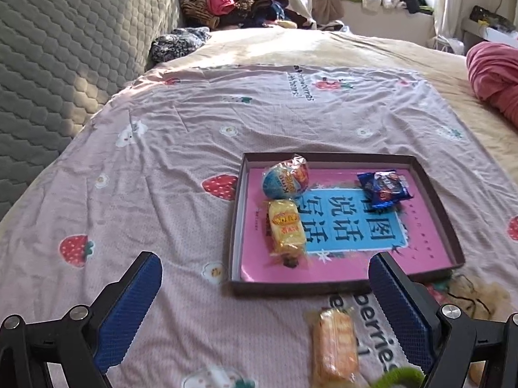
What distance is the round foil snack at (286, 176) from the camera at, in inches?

~14.9 inches

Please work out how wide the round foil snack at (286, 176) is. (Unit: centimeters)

~6.8 centimeters

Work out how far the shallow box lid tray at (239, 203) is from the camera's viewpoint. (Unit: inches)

~15.0 inches

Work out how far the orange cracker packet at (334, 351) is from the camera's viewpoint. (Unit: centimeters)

~21.9 centimeters

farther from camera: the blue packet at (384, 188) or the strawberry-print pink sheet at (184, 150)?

the strawberry-print pink sheet

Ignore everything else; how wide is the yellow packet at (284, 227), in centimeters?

~4.1 centimeters

